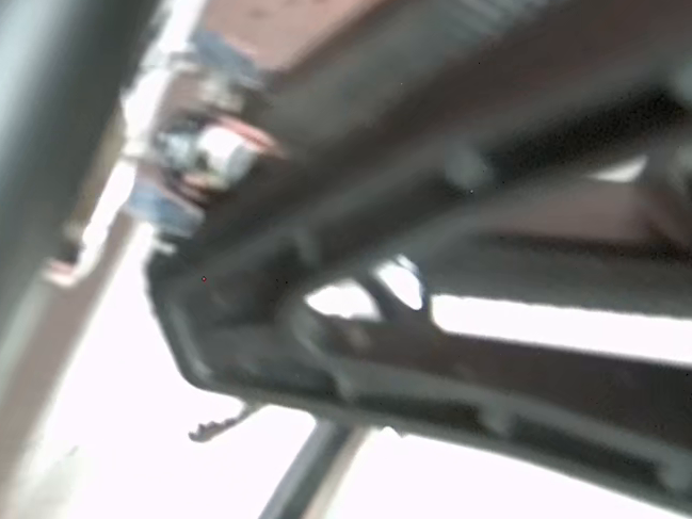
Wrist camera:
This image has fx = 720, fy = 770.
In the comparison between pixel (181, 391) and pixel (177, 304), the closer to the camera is pixel (177, 304).
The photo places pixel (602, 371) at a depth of 7.8 centimeters.
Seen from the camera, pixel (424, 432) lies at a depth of 7.9 centimeters.
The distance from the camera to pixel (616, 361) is 7.9 centimeters.
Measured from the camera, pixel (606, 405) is 7.5 centimeters away.
